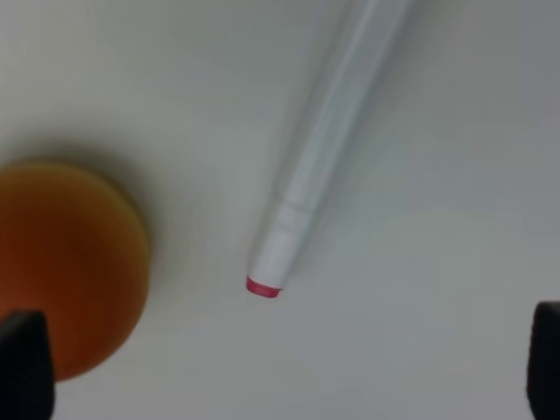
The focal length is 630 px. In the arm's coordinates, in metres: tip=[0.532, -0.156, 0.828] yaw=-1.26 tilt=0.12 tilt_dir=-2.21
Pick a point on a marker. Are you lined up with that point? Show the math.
Marker: pixel (340, 122)
Going straight down, the gripper lands at: (260, 120)
Error right in the image ≈ 0.026 m
Error up in the image ≈ 0.002 m
Image right, in the arm's axes = (cos(yaw), sin(yaw)) = (cos(-1.26), sin(-1.26)) = (0.306, -0.952)
Image up, in the arm's axes = (-sin(yaw), cos(yaw)) = (0.952, 0.306)
Move = error right · image right + error up · image up = 0.026 · (0.306, -0.952) + 0.002 · (0.952, 0.306) = (0.010, -0.024) m
Target = tip + move = (0.532, -0.156) + (0.010, -0.024) = (0.542, -0.180) m
Distance to move = √(0.010² + (-0.024)²) = 0.026 m
Lined up (within 0.02 m)? 0.026 ≥ 0.02, so no
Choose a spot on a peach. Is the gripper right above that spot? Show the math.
Peach: pixel (36, 263)
Going straight down, the gripper lands at: (260, 120)
Error right in the image ≈ -0.065 m
Error up in the image ≈ -0.018 m
Image right, in the arm's axes = (cos(yaw), sin(yaw)) = (cos(-1.26), sin(-1.26)) = (0.306, -0.952)
Image up, in the arm's axes = (-sin(yaw), cos(yaw)) = (0.952, 0.306)
Move = error right · image right + error up · image up = -0.065 · (0.306, -0.952) + (-0.018) · (0.952, 0.306) = (-0.037, 0.056) m
Target = tip + move = (0.532, -0.156) + (-0.037, 0.056) = (0.495, -0.100) m
Distance to move = √((-0.037)² + 0.056²) = 0.067 m
Lined up (within 0.02 m)? 0.067 ≥ 0.02, so no
